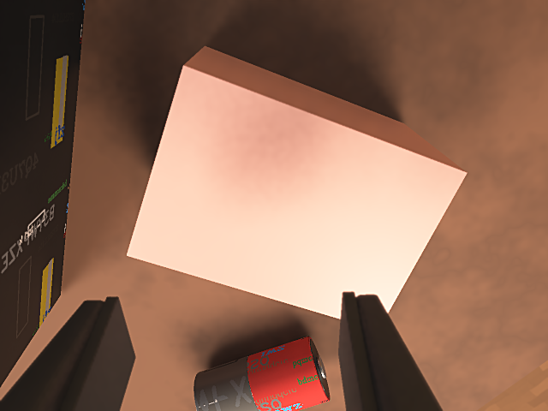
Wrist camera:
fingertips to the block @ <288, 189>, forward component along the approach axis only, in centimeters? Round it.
The block @ <288, 189>: 4 centimeters.
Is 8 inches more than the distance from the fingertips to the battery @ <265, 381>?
yes
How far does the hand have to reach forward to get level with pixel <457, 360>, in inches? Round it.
Approx. 3 inches.
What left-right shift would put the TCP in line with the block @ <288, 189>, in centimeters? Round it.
1 centimeter to the right, roughly.
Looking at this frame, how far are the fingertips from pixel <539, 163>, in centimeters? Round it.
About 14 centimeters from pixel <539, 163>.
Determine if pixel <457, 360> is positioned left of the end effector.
no
